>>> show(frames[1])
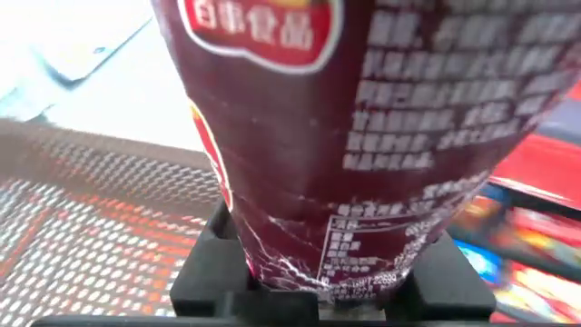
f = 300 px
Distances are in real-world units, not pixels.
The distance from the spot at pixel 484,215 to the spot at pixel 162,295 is 55.3 cm.
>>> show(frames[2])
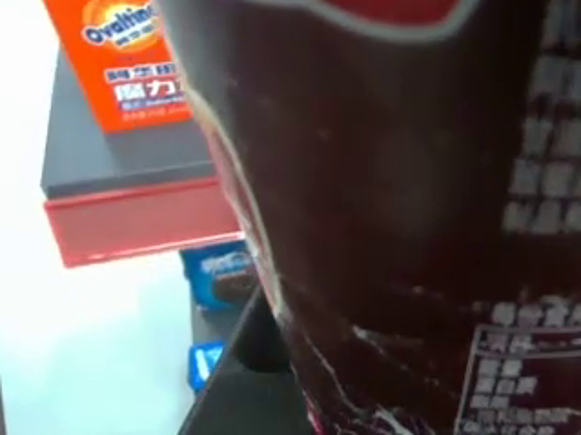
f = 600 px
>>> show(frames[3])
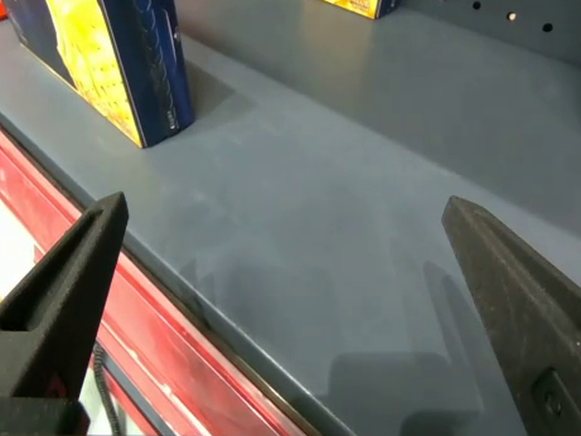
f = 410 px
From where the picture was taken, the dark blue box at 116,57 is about 18.8 cm away.
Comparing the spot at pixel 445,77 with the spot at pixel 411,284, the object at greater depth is the spot at pixel 445,77.
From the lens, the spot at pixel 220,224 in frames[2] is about 35.8 cm away.
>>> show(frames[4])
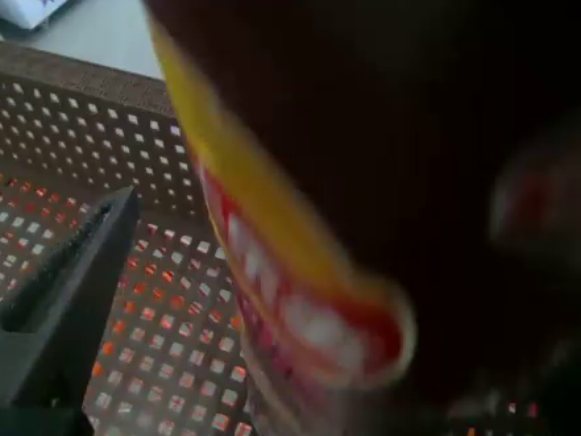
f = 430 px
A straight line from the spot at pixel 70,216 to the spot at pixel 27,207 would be 3.0 cm long.
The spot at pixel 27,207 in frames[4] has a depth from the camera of 25.2 cm.
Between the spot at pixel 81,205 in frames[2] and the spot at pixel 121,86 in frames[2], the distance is 7.2 cm.
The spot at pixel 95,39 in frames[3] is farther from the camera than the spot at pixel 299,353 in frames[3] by 3.9 cm.
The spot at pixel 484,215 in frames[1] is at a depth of 54.7 cm.
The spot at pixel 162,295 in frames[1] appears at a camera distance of 27.5 cm.
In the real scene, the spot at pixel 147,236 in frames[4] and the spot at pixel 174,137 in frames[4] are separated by 6.7 cm, point to point.
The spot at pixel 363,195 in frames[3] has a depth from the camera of 21.1 cm.
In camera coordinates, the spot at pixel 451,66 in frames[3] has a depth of 30.6 cm.
